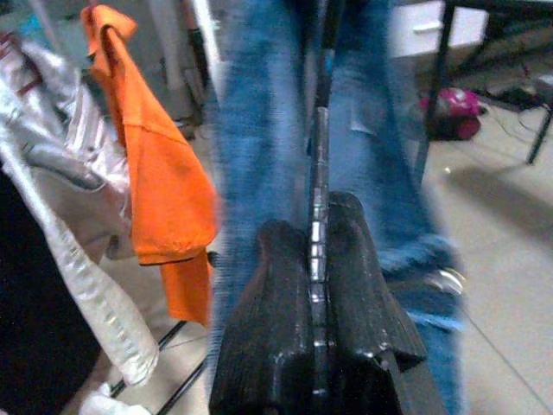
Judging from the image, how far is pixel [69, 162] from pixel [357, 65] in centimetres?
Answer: roughly 43.7 cm
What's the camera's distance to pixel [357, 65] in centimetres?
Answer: roughly 16.3 cm
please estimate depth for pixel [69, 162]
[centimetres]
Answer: roughly 46.6 cm
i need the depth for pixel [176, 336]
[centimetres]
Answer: roughly 93.3 cm
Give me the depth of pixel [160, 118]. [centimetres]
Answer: roughly 56.8 cm
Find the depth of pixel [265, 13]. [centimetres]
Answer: roughly 13.8 cm
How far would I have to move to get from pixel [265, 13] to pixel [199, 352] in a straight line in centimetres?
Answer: roughly 89.7 cm
